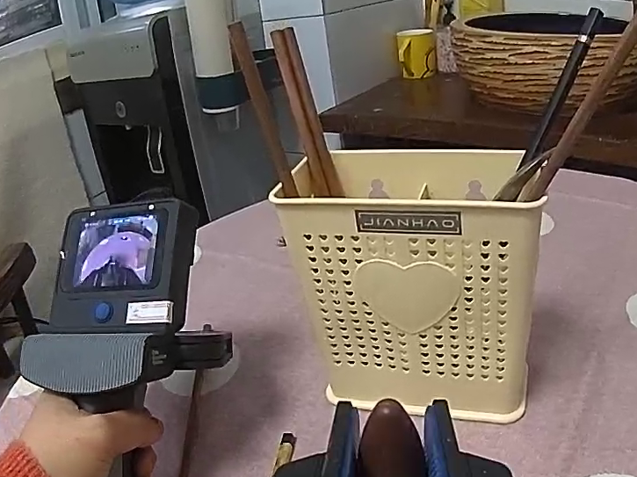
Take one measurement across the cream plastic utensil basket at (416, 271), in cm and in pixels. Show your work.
Physical span ≈ 13.2 cm
Opposite edges: (294, 267), (533, 289)
Apparent span = √((533 − 294)² + (289 − 267)²) = 240 px
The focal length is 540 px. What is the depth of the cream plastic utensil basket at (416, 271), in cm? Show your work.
Depth = focal length × physical span ÷ apparent span = 540 × 13.2 ÷ 240 = 29.7 cm
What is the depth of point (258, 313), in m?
0.46
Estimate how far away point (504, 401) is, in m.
0.33
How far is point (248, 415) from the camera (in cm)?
36.2
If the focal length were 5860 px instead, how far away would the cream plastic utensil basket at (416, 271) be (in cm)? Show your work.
Depth = focal length × physical span ÷ apparent span = 5860 × 13.2 ÷ 240 = 322.3 cm
